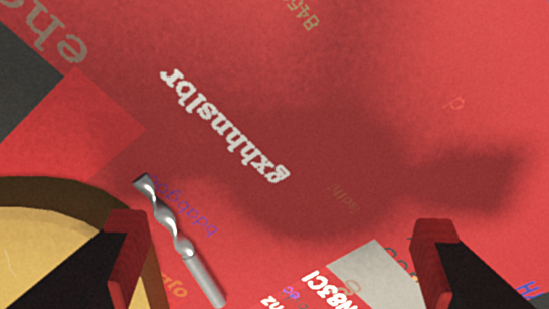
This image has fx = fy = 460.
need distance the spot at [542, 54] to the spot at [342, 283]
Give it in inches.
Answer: 4.1 in.
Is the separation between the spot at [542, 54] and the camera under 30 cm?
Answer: Yes.
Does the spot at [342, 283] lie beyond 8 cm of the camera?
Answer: Yes.
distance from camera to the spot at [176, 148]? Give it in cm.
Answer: 14.5 cm.
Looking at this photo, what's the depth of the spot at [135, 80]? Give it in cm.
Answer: 13.3 cm.
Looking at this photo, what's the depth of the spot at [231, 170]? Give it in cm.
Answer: 14.9 cm.
